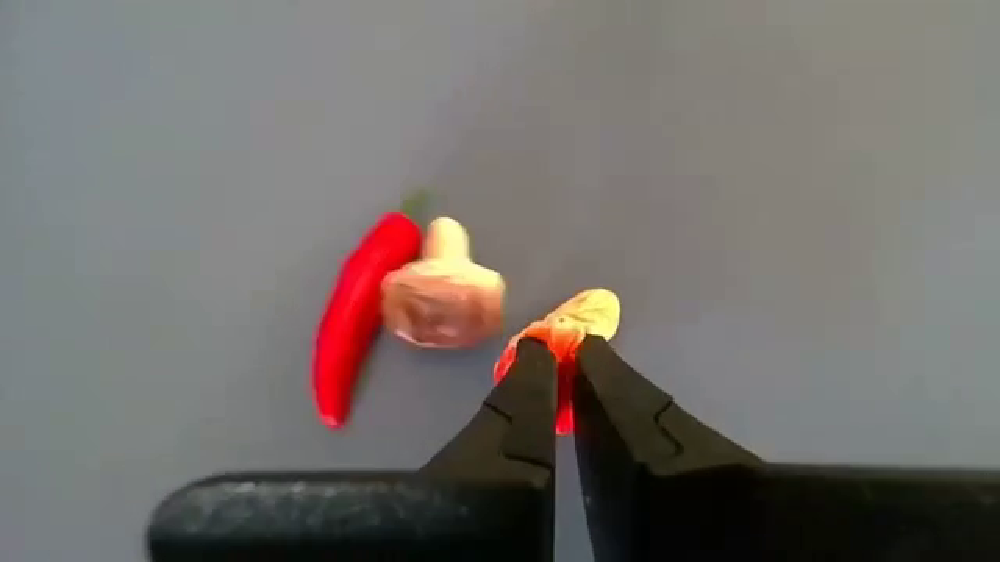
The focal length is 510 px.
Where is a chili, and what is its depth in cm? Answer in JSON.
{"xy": [355, 314], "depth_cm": 11.8}
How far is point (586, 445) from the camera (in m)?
0.082
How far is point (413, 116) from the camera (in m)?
0.160
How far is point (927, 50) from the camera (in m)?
0.144
